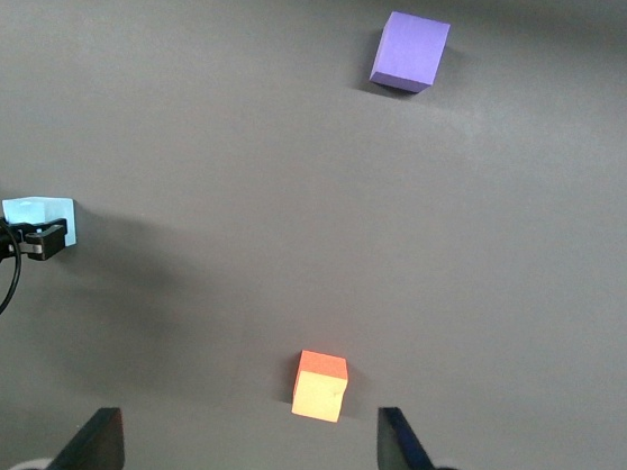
closest to lens, the orange block at pixel (319, 386) or the purple block at pixel (410, 52)	the purple block
true width of the orange block at pixel (319, 386)	6.1cm
the blue block at pixel (37, 217) camera distance	53.4cm
